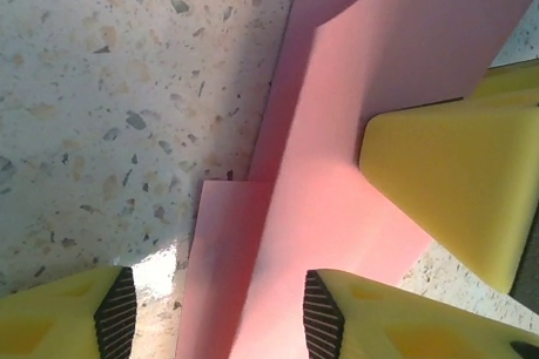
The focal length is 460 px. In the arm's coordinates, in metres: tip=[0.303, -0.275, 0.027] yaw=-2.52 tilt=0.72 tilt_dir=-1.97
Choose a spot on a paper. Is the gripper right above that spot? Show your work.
Paper: pixel (390, 75)
Where the gripper would land: (177, 261)
Offset right in the image ≈ 0.049 m
Offset up in the image ≈ 0.042 m
Image right, in the arm's axes = (cos(yaw), sin(yaw)) = (cos(-2.52), sin(-2.52)) = (-0.813, -0.582)
Image up, in the arm's axes = (-sin(yaw), cos(yaw)) = (0.582, -0.813)
Move = offset right · image right + offset up · image up = 0.049 · (-0.813, -0.582) + 0.042 · (0.582, -0.813) = (-0.015, -0.063) m
Target = tip + move = (0.303, -0.275) + (-0.015, -0.063) = (0.288, -0.338) m
Length of the move = √((-0.015)² + (-0.063)²) = 0.065 m
Lined up (within 0.02 m)? 0.065 ≥ 0.02, so no
